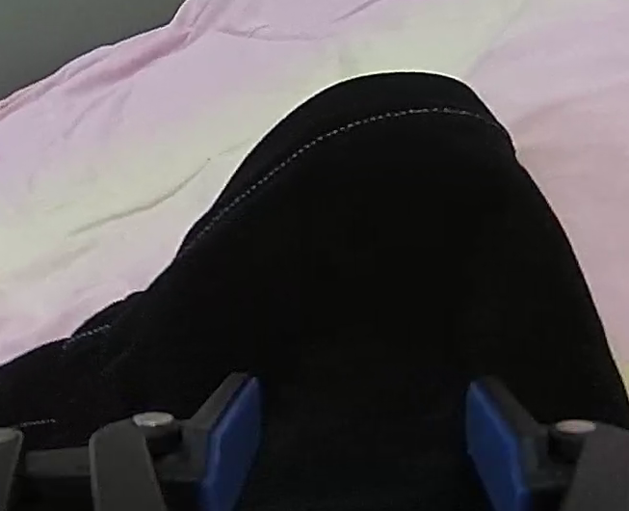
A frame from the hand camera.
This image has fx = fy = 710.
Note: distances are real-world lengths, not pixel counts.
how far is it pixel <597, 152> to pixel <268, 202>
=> 17.5 centimetres.
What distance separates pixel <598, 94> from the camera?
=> 34.4 centimetres.
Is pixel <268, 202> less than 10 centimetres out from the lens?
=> No.
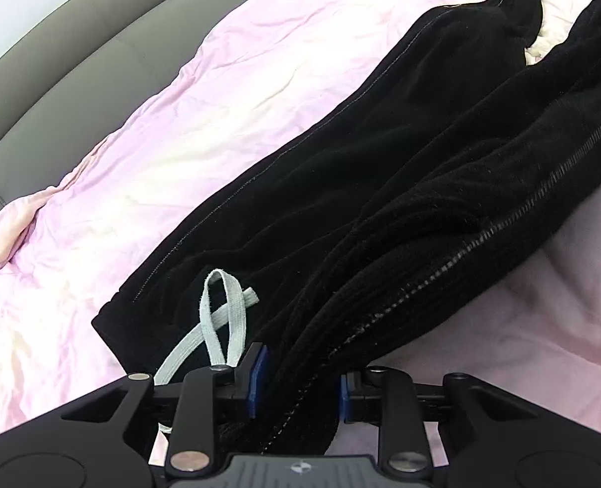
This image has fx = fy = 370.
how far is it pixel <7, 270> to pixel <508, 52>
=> 102.3 centimetres.
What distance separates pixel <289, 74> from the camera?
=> 66.5 centimetres.
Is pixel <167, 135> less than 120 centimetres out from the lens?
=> Yes.
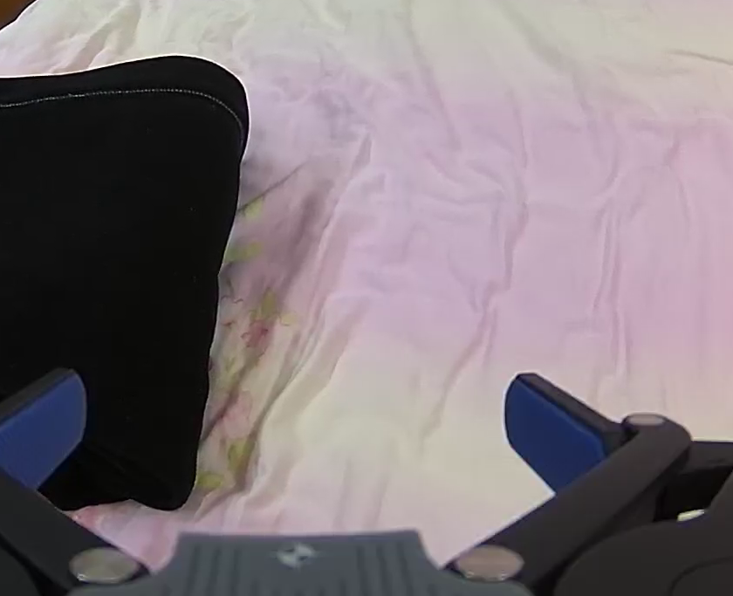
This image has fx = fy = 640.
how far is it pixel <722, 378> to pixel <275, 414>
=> 24.7 centimetres.
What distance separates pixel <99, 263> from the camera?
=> 32.2 centimetres.
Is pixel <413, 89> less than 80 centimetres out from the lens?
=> Yes.
